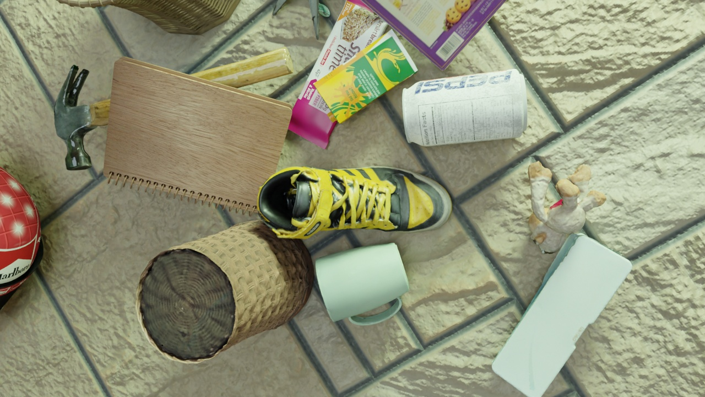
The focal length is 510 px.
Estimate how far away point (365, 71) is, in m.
0.612
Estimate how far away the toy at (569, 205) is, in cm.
59.0
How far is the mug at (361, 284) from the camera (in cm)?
64.3
